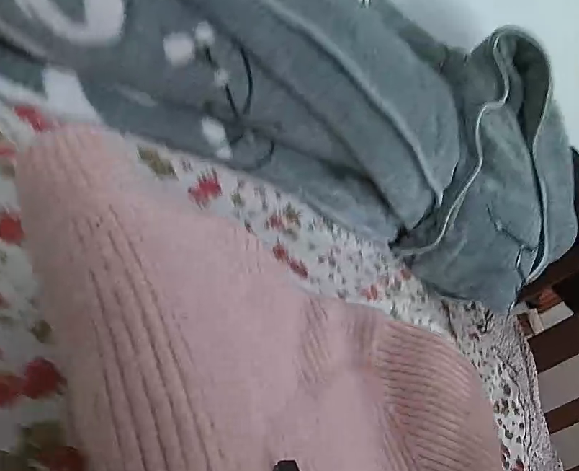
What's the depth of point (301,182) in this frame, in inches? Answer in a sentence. The distance between the lens and point (301,182) is 16.7 inches.
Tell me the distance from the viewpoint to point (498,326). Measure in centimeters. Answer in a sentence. Point (498,326) is at a depth of 74.1 centimeters.
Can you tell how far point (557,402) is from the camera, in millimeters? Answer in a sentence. The range from the camera to point (557,402) is 671 millimeters.
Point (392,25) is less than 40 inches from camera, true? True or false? true
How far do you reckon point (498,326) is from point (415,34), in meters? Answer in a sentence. The straight-line distance between point (498,326) and point (415,34) is 0.518 meters.
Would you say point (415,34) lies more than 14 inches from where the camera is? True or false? true
